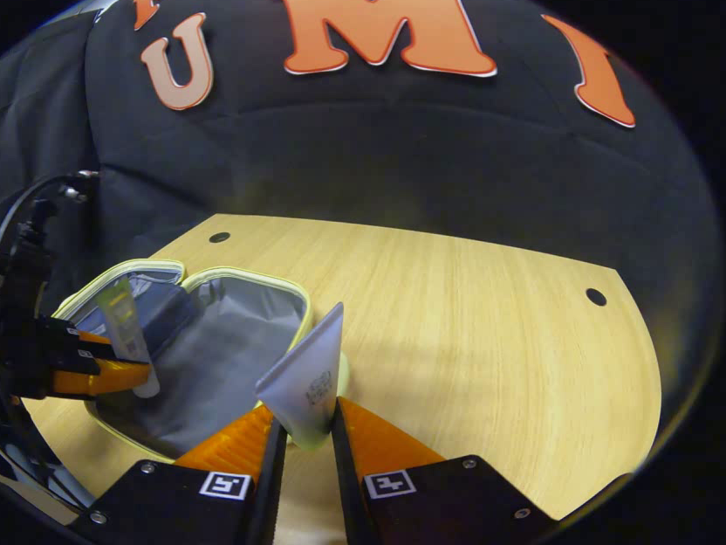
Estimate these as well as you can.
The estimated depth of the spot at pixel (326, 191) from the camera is 584 mm.
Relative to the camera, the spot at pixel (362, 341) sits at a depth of 362 mm.
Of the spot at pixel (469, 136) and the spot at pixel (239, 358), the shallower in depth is the spot at pixel (239, 358).
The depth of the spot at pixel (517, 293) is 445 mm.
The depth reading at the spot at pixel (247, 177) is 599 mm.
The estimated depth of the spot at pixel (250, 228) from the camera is 645 mm.
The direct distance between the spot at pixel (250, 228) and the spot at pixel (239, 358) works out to 427 mm.
